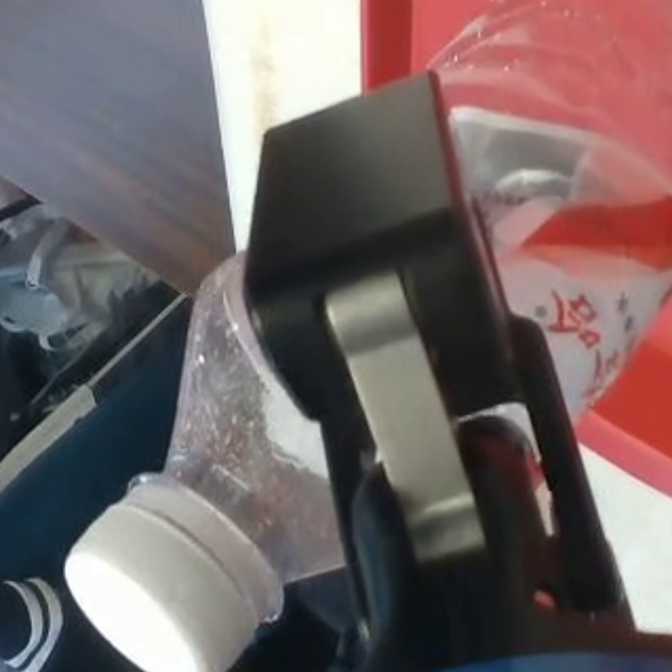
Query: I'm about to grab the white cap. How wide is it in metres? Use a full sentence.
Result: The physical width of the white cap comes out to 0.035 m.
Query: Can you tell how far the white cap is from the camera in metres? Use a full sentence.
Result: The white cap lies at roughly 0.219 m from the camera.
